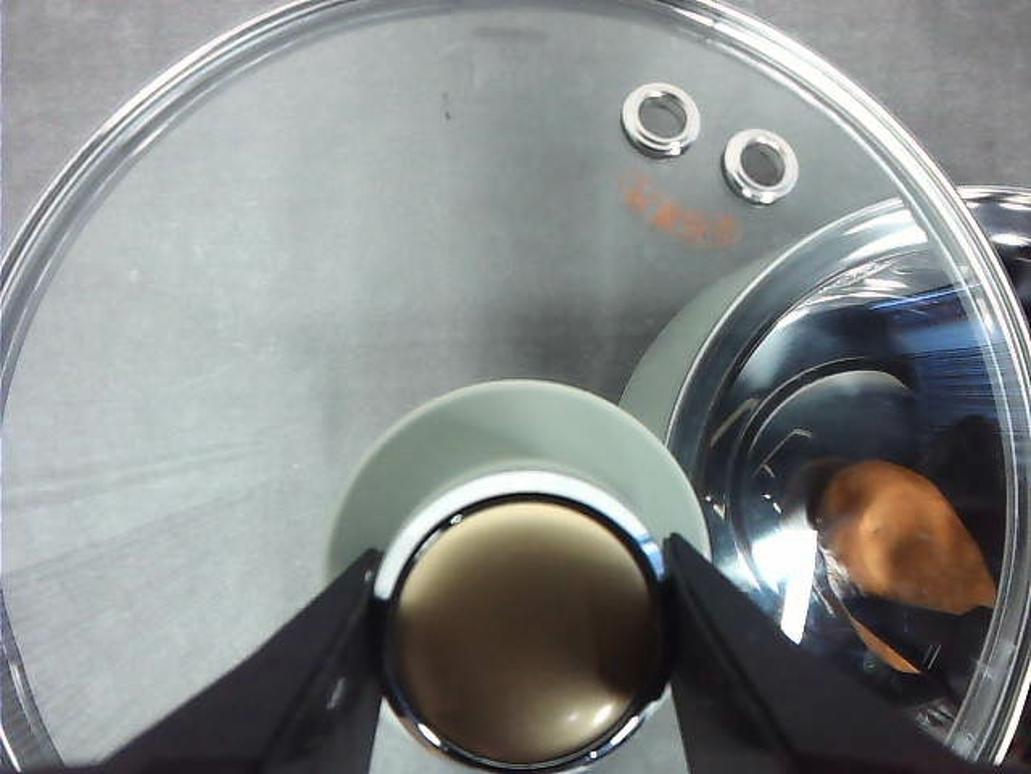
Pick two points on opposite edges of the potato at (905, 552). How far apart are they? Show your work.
True size ~ 5.5 cm
Edge pixels: (892, 599), (926, 478)
Apparent size = sqrt((926 - 892)**2 + (599 - 478)**2) = 126 px
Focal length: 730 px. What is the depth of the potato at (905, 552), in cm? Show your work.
Depth = focal length * true size / apparent size = 730 * 5.5 / 126 = 31.9 cm
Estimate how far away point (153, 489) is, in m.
0.394
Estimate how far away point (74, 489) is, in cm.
39.3
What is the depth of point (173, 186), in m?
0.407
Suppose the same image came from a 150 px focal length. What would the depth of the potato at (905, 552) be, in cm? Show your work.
Depth = focal length * true size / apparent size = 150 * 5.5 / 126 = 6.5 cm
